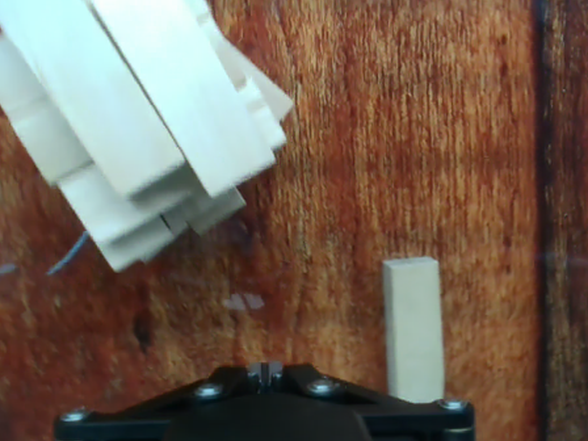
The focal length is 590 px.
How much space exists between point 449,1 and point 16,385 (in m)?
0.285

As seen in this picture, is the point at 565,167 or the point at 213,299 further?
the point at 565,167

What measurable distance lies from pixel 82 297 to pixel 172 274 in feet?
0.147

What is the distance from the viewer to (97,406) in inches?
11.59

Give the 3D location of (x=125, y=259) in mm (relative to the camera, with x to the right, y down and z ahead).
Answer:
(-62, 14, 216)

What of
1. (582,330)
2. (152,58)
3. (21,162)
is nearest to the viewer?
(152,58)

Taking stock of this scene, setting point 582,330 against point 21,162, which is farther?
point 582,330

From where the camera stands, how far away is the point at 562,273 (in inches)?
12.80

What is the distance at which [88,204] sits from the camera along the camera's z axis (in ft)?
0.651

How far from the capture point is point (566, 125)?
316mm

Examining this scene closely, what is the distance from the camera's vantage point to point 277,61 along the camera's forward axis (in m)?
0.290

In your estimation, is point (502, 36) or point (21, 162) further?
point (502, 36)

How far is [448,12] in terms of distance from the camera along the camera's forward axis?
300 millimetres

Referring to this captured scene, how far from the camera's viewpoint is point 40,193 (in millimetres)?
279

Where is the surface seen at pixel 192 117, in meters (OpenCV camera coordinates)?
(-0.032, -0.033, 0.188)

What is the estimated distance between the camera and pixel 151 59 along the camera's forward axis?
18.4 centimetres

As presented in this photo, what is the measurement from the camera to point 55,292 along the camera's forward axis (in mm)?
285

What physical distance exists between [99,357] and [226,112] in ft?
0.536

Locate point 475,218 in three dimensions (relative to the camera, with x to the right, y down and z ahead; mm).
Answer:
(95, -1, 315)

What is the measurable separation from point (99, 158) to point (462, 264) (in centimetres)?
20.4

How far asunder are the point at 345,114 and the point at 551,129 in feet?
0.361

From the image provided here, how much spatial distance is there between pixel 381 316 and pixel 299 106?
11.7cm

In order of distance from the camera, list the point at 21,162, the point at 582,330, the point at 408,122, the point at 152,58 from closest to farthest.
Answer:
the point at 152,58, the point at 21,162, the point at 408,122, the point at 582,330
